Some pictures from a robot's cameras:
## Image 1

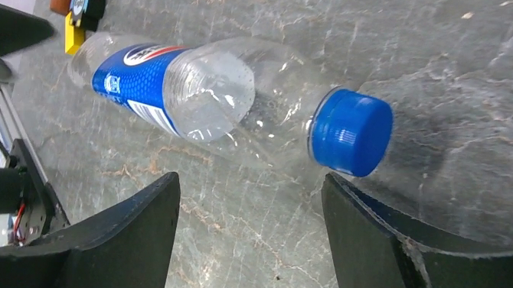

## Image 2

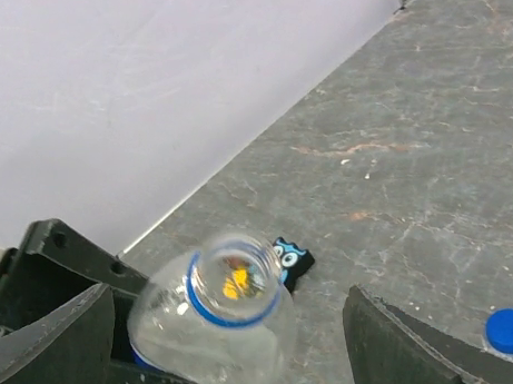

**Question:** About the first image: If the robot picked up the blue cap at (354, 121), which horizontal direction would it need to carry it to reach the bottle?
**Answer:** left

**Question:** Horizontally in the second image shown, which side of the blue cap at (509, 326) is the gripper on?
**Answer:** left

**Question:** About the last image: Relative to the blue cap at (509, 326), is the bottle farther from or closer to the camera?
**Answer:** closer

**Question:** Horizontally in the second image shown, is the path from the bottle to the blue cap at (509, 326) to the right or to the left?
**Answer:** right

